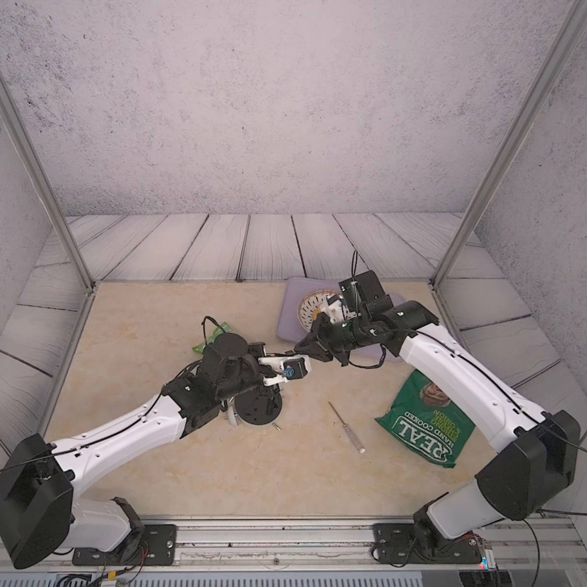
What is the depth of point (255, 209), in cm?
106.5
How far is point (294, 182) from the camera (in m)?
1.006
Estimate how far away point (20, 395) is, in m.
0.906
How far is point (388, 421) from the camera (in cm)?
89.5
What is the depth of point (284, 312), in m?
1.144
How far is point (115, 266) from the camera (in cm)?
123.2
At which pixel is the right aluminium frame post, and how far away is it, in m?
(582, 10), 0.706 m
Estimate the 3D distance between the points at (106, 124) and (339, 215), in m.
0.665
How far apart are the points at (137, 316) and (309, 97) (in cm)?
77.1
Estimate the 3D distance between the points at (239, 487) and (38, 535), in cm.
49.3
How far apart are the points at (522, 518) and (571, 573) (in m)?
0.487
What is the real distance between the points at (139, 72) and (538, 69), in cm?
86.6
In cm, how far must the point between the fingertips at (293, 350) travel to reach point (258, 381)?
14.4
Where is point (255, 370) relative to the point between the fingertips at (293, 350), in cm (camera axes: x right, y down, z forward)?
-8.5, 2.2, -11.5
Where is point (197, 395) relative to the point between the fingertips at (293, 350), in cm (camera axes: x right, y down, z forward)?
-17.9, 5.2, -18.4
